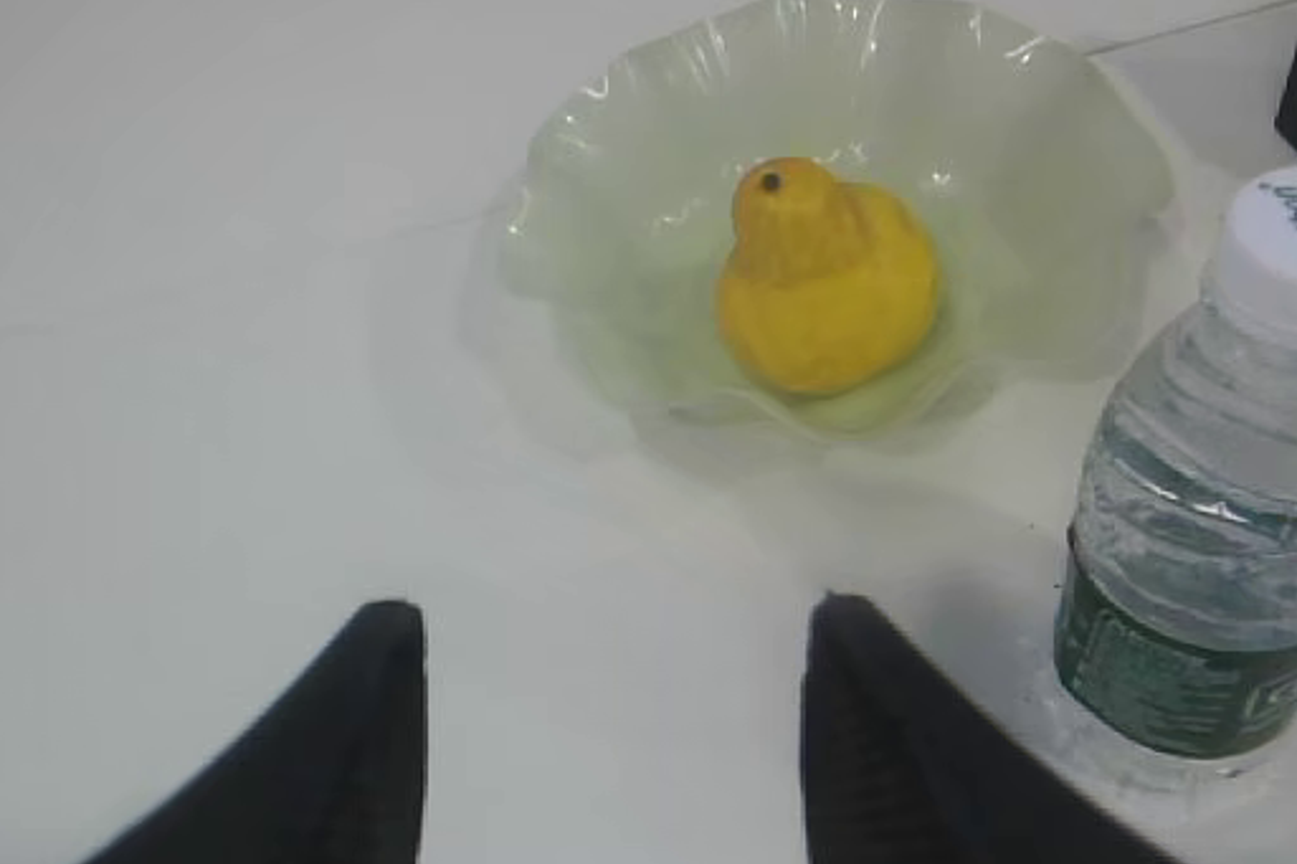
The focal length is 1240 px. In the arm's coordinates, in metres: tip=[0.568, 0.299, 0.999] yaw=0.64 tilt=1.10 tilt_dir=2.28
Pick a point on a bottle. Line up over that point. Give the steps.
Bottle: pixel (1237, 495)
Where the gripper would land: below the picture
Error right in the picture ≈ 0.111 m
Error up in the picture ≈ 0.088 m
Picture right, in the arm's axes = (cos(yaw), sin(yaw)) = (cos(0.64), sin(0.64)) = (0.802, 0.597)
Picture up, in the arm's axes = (-sin(yaw), cos(yaw)) = (-0.597, 0.802)
Move = error right × picture right + error up × picture up = 0.111 × (0.802, 0.597) + 0.088 × (-0.597, 0.802) = (0.036, 0.137) m
New position = tip + move = (0.568, 0.299) + (0.036, 0.137) = (0.604, 0.436) m
Distance to move = √(0.036² + 0.137²) = 0.142 m
Lined up before moving (within 0.02 m)? 0.142 ≥ 0.02, so no
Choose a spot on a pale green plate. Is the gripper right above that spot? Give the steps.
Pale green plate: pixel (933, 97)
Where the gripper would land: below the picture
Error right in the picture ≈ 0.101 m
Error up in the picture ≈ 0.340 m
Picture right, in the arm's axes = (cos(yaw), sin(yaw)) = (cos(0.64), sin(0.64)) = (0.802, 0.597)
Picture up, in the arm's axes = (-sin(yaw), cos(yaw)) = (-0.597, 0.802)
Move = error right × picture right + error up × picture up = 0.101 × (0.802, 0.597) + 0.340 × (-0.597, 0.802) = (-0.122, 0.333) m
New position = tip + move = (0.568, 0.299) + (-0.122, 0.333) = (0.446, 0.632) m
Distance to move = √((-0.122)² + 0.333²) = 0.355 m
Lined up (within 0.02 m)? 0.355 ≥ 0.02, so no
